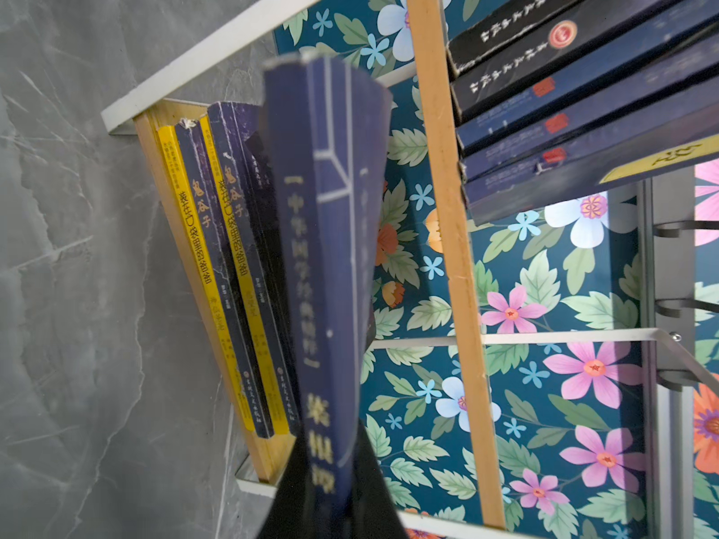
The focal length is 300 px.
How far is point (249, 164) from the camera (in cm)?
18.4
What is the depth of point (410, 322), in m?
0.46
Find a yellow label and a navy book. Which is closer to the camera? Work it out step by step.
Yellow label: at (170, 144), depth ≈ 18.9 cm
Navy book: at (661, 32), depth ≈ 9.8 cm
Depths: 9.8 < 18.9
Closer: navy book
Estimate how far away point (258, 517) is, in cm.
28.5
